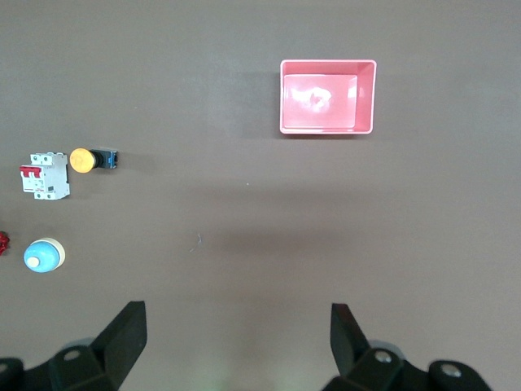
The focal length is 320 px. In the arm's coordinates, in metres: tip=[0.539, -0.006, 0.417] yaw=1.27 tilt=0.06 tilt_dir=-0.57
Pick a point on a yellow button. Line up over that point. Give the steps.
Yellow button: at (82, 158)
Going straight down, the gripper lands at: (257, 189)
Gap right in the image ≈ -0.274 m
Gap up in the image ≈ 0.066 m
Image right, in the arm's axes = (cos(yaw), sin(yaw)) = (cos(1.27), sin(1.27)) = (0.296, 0.955)
Image up, in the arm's axes = (-sin(yaw), cos(yaw)) = (-0.955, 0.296)
Move = gap right × image right + gap up × image up = -0.274 × (0.296, 0.955) + 0.066 × (-0.955, 0.296) = (-0.144, -0.242) m
New position = tip + move = (0.539, -0.006) + (-0.144, -0.242) = (0.395, -0.248) m
Distance to move = √((-0.144)² + (-0.242)²) = 0.282 m
Lined up already (within 0.02 m)? 0.282 ≥ 0.02, so no
